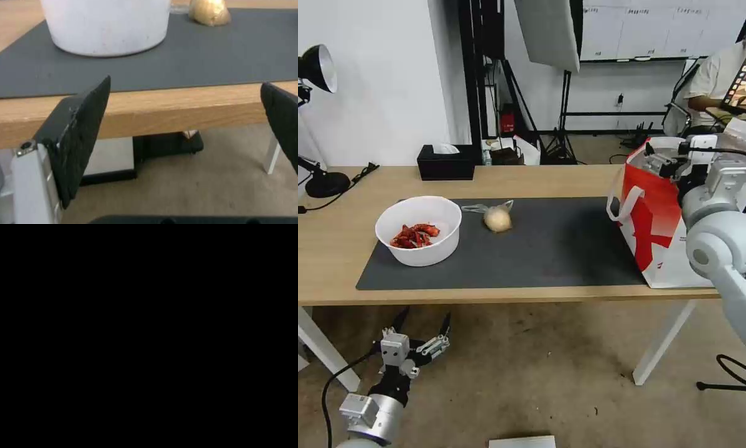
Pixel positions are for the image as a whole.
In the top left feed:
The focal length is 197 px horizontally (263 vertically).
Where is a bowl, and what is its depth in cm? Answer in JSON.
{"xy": [102, 11], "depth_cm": 24.9}
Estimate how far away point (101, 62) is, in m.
0.274
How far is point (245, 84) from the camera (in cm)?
25.1
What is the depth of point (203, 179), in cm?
113.6
